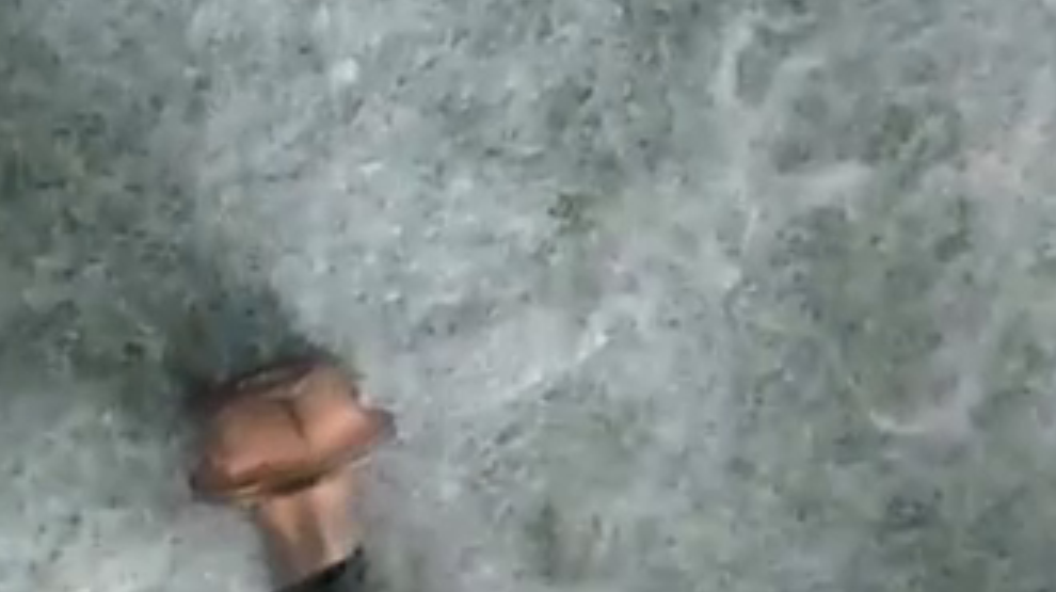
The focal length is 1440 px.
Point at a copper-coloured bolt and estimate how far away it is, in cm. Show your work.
Position in the image: (289, 446)
Edge pixels: (223, 381), (360, 524)
Span in the image = √((360 − 223)² + (524 − 381)²) = 198 px
Real span ≈ 2.0 cm
Distance = focal length × real span / span in the image = 1440 × 2.0 / 198 = 14.5 cm
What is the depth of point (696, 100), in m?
0.152
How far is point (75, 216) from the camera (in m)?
0.140
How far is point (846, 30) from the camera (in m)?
0.155
